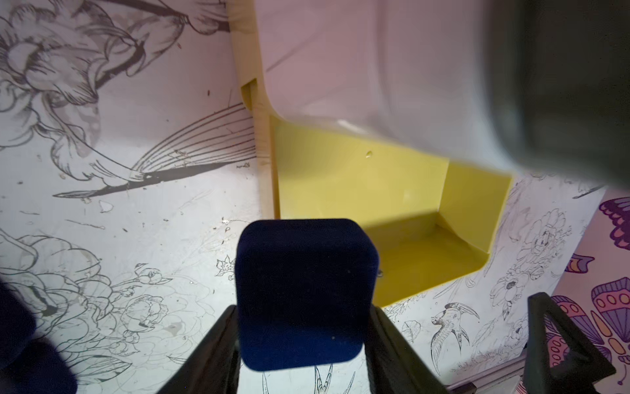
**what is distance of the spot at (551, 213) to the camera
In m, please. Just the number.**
0.34

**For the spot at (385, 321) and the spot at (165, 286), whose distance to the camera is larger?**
spot at (165, 286)

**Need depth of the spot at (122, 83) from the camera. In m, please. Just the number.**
0.12

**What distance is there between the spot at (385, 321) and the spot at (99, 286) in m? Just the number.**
0.19

